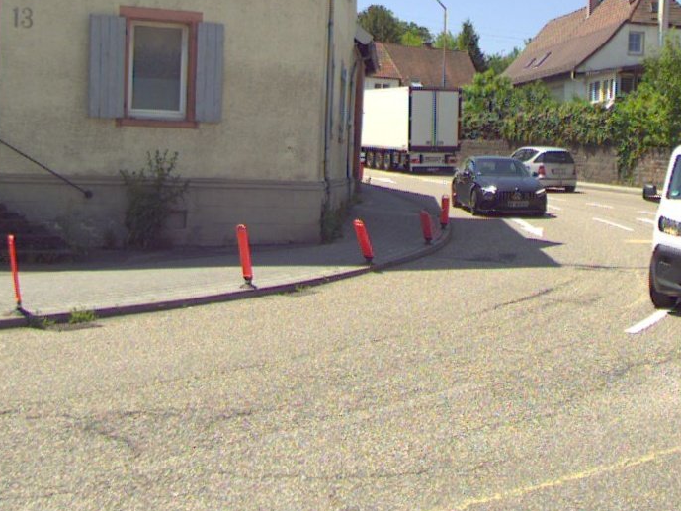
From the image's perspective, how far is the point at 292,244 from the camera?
14.9 metres

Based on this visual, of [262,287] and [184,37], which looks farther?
[184,37]

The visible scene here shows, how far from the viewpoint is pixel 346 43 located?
23.9 m

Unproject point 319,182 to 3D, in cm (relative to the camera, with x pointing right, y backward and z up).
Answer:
(-38, -1655, 121)

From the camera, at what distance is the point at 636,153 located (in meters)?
36.2

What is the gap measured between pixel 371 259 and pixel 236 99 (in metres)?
3.36

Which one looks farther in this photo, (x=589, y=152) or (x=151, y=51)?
(x=589, y=152)

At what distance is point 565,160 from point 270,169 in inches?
818

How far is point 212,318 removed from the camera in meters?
9.20

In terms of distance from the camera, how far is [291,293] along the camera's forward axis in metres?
11.1

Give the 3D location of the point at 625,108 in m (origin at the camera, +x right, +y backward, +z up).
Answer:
(10.58, -36.44, 5.32)

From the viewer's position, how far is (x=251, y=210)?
1536 cm

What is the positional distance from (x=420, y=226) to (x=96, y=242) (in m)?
5.48

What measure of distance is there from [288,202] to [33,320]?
7.05 meters

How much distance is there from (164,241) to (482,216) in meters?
9.52

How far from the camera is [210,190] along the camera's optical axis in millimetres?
15078

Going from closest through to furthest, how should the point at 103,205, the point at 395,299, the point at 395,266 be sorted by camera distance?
the point at 395,299 → the point at 395,266 → the point at 103,205

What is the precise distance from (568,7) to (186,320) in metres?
61.8

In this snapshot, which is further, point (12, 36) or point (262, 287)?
point (12, 36)

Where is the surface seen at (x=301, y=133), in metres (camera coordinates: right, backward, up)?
(-0.64, -15.64, 1.90)

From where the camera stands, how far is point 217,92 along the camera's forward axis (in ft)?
49.3

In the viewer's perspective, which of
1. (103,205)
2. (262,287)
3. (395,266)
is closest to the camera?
(262,287)

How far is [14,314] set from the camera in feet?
29.1
